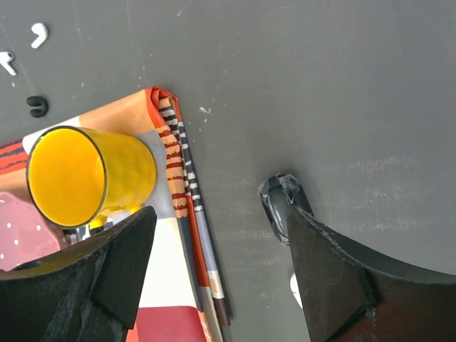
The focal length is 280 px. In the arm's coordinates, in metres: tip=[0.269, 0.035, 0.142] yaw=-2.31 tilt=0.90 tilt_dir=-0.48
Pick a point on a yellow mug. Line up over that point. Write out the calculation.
Yellow mug: at (87, 174)
Spot straight below the gripper: (258, 193)
Gap right in the image ≈ -0.187 m
Gap up in the image ≈ 0.015 m
Image right, in the arm's axes = (cos(yaw), sin(yaw)) = (cos(-2.31), sin(-2.31)) = (-0.674, -0.739)
Image up, in the arm's axes = (-sin(yaw), cos(yaw)) = (0.739, -0.674)
Move = gap right × image right + gap up × image up = -0.187 × (-0.674, -0.739) + 0.015 × (0.739, -0.674) = (0.137, 0.128) m
New position = tip + move = (0.269, 0.035) + (0.137, 0.128) = (0.406, 0.163) m
Length of the move = √(0.137² + 0.128²) = 0.187 m
Already lined up (within 0.02 m)? 0.187 ≥ 0.02, so no
